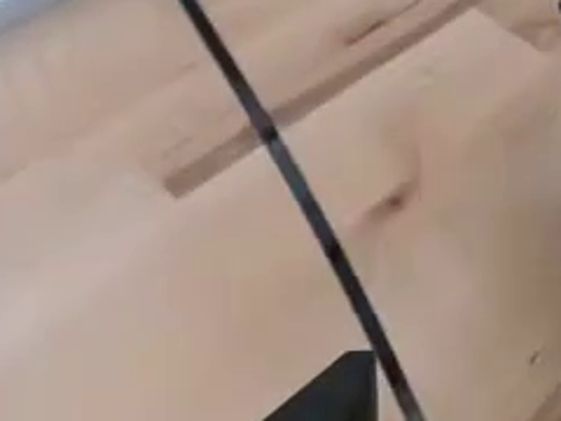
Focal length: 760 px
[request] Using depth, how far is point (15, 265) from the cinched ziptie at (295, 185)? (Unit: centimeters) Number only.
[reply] 9.2
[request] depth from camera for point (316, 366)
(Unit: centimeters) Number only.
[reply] 23.0
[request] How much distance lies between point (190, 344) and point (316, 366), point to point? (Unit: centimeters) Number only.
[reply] 3.8
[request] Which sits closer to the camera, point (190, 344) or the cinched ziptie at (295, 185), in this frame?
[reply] point (190, 344)
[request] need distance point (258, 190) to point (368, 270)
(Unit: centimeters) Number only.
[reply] 4.9
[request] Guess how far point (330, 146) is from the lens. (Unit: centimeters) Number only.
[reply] 28.4
